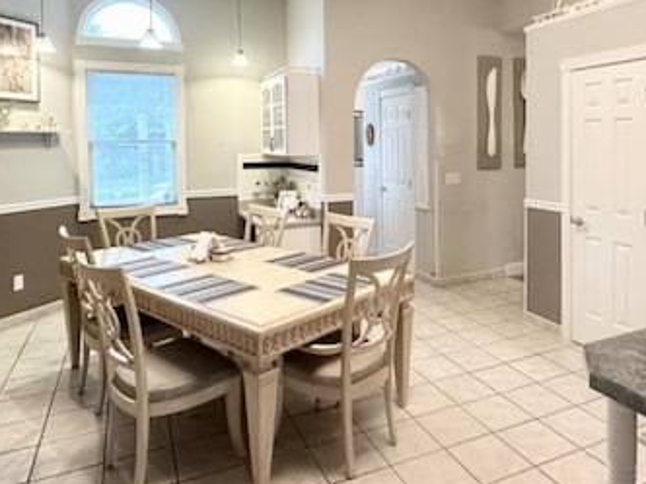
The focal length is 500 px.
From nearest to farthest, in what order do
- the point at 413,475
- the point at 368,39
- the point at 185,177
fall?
the point at 413,475 → the point at 368,39 → the point at 185,177

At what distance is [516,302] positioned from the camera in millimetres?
4516

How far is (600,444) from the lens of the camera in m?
2.51

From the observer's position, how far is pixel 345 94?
14.0ft

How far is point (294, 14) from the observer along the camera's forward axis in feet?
15.8

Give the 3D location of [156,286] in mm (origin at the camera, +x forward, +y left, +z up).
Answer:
(2601, 789, -184)

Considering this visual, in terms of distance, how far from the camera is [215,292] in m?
2.50

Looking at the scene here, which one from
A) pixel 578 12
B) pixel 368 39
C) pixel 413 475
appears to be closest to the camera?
pixel 413 475

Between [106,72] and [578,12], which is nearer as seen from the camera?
[578,12]

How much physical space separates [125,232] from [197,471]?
6.72ft

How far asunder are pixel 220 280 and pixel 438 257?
2811 millimetres

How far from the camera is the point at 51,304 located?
186 inches

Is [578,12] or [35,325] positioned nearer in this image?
[578,12]

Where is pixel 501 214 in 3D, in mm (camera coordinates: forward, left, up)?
(5119, -1875, 313)

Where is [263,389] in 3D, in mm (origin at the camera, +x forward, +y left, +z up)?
(2151, 217, -554)

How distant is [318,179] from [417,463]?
8.67ft

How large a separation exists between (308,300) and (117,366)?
34.6 inches

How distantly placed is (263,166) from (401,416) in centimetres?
319

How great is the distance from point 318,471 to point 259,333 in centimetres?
82

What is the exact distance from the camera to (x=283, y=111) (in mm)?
4308

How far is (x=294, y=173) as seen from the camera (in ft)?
17.1

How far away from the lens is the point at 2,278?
428 cm

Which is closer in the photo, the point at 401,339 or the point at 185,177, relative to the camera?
the point at 401,339
